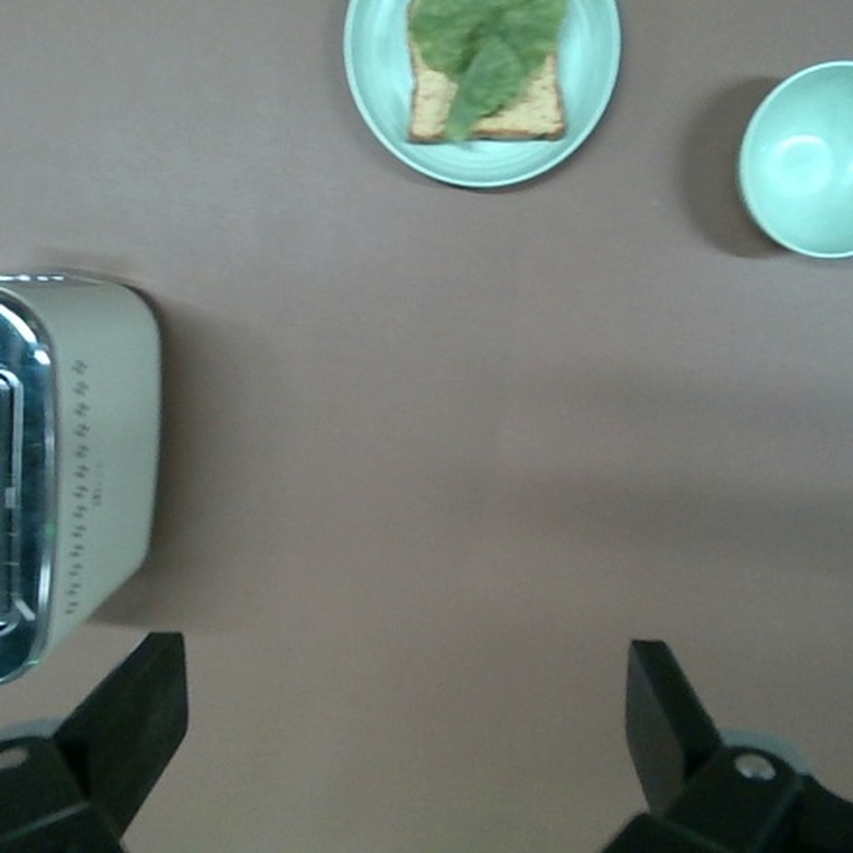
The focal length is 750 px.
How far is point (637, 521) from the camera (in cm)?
62.5
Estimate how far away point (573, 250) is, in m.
0.589
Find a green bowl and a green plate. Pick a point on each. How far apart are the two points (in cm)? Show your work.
Green bowl: at (838, 147), depth: about 56.4 cm
Green plate: at (378, 58), depth: about 55.7 cm
Offset in the image plane: about 35.4 cm
Depth offset = 56.4 - 55.7 = 0.7 cm
Straight-line distance = sqrt(offset in the image plane^2 + depth offset^2) = sqrt(35.4^2 + 0.7^2) = 35.4 cm
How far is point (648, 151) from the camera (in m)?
0.577
